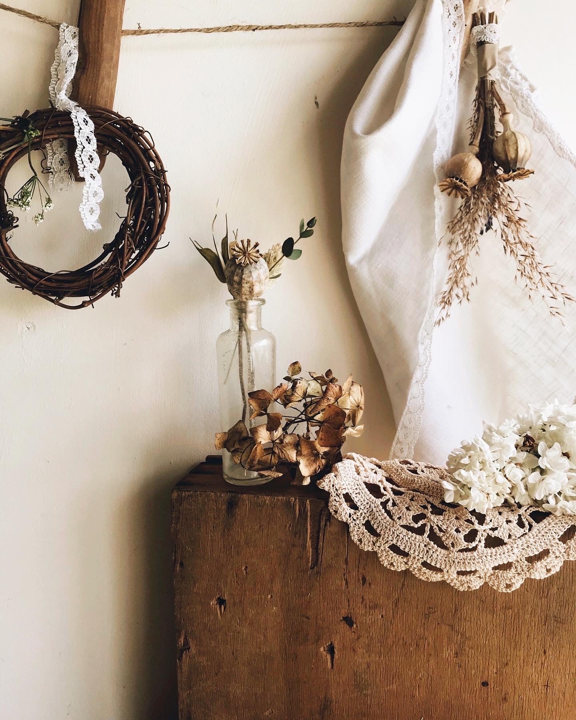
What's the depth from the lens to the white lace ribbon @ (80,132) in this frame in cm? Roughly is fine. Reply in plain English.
Estimated at 48 cm.

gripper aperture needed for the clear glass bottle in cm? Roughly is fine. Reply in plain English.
Looks like 4 cm.

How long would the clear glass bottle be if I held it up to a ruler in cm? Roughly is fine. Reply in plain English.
Roughly 14 cm.

